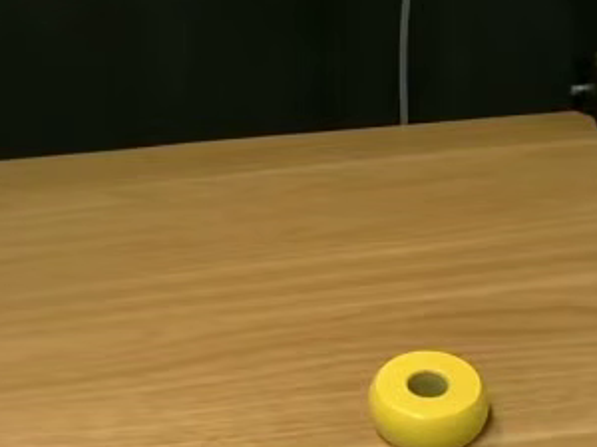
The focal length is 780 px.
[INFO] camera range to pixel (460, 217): 47.7 centimetres
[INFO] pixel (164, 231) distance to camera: 48.6 centimetres
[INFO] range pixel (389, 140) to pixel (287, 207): 12.8 centimetres
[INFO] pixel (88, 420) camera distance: 33.6 centimetres
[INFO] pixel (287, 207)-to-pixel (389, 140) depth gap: 9.0 centimetres
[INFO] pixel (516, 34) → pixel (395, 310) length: 38.8 centimetres
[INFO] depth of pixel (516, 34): 68.8 centimetres
